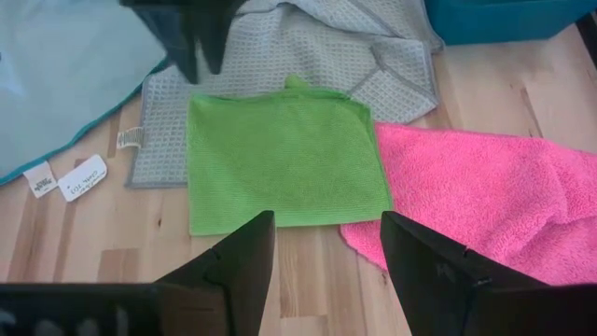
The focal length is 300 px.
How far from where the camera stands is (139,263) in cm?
29.7

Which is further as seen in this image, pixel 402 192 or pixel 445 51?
pixel 445 51

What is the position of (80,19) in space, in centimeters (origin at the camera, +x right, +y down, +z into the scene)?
(-28.5, -19.6, 38.9)

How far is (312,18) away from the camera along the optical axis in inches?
15.51

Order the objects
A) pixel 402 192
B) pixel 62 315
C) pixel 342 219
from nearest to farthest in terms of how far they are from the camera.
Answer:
pixel 62 315, pixel 342 219, pixel 402 192

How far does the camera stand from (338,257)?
0.30 metres

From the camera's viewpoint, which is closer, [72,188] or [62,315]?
[62,315]

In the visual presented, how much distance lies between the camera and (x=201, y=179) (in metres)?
0.31

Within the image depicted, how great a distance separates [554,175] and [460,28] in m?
0.19

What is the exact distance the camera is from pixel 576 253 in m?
0.29

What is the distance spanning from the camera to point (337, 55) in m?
0.38

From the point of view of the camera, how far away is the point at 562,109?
0.35 m

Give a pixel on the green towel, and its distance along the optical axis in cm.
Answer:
[284,160], 30.6 cm

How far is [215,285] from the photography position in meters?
0.06

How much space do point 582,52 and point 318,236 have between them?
0.41 metres

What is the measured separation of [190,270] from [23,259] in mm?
351

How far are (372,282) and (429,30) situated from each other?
30.4 cm

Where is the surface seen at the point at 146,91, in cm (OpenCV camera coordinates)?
(-17.9, -9.3, 35.3)
